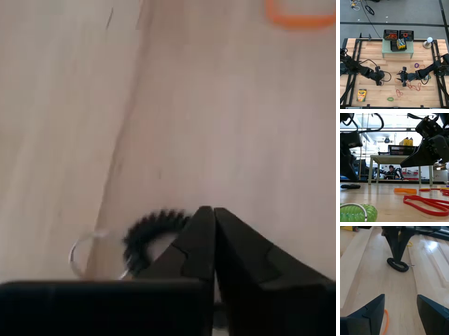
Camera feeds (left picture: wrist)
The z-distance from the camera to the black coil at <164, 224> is 127 mm.
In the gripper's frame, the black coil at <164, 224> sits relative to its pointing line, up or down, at 9 mm down.
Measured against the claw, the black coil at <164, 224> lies left.
